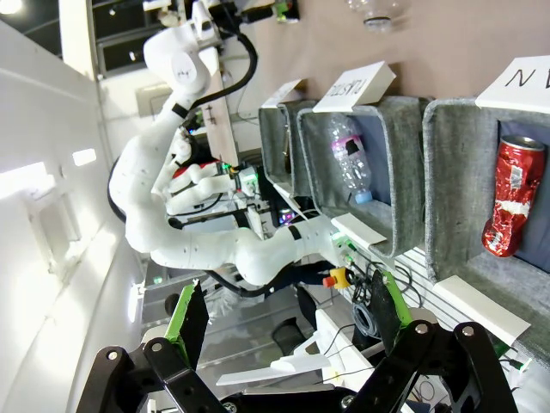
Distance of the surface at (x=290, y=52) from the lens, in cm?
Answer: 76 cm.
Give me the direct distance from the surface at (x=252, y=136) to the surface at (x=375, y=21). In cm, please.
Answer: It's about 228 cm.
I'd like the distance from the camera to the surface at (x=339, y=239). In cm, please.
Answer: It's roughly 95 cm from the lens.
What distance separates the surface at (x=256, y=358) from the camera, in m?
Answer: Estimated at 3.66 m.
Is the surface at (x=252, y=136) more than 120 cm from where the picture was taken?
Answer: yep
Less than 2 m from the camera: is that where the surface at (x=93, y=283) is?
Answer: nope
